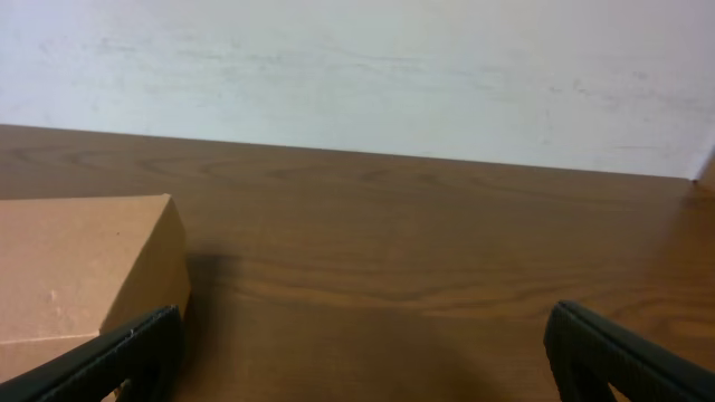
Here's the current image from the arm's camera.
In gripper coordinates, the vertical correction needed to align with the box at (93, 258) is 0.045 meters down.
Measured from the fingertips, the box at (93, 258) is 0.185 meters away.
